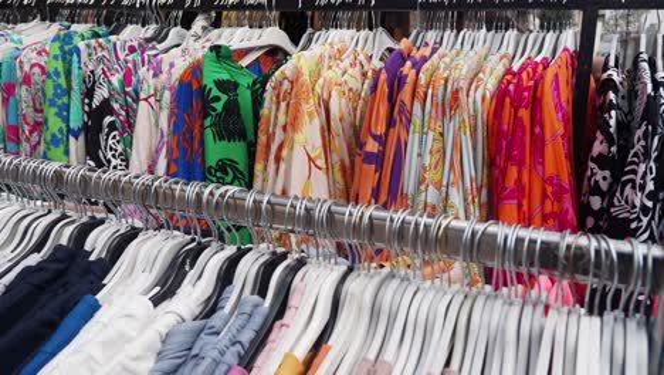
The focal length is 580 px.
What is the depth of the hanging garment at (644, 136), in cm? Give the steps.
Edge pixels: (647, 54), (612, 237)
Actual size ≈ 29.1 cm
Size in pixels = √((647 - 612)² + (237 - 54)²) = 186 px
Depth = focal length × actual size / size in pixels = 580 × 29.1 / 186 = 90.7 cm
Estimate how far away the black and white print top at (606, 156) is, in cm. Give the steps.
Edge pixels: (617, 58), (591, 232)
Actual size ≈ 28.8 cm
Size in pixels = √((617 - 591)² + (232 - 58)²) = 176 px
Depth = focal length × actual size / size in pixels = 580 × 28.8 / 176 = 94.9 cm
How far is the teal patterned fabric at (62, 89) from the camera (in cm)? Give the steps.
Edge pixels: (81, 29), (44, 157)
Actual size ≈ 30.1 cm
Size in pixels = √((81 - 44)² + (157 - 29)²) = 133 px
Depth = focal length × actual size / size in pixels = 580 × 30.1 / 133 = 131.3 cm
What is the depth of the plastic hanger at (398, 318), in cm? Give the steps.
Edge pixels: (409, 281), (390, 365)
Actual size ≈ 8.1 cm
Size in pixels = √((409 - 390)² + (365 - 281)²) = 86 px
Depth = focal length × actual size / size in pixels = 580 × 8.1 / 86 = 54.6 cm
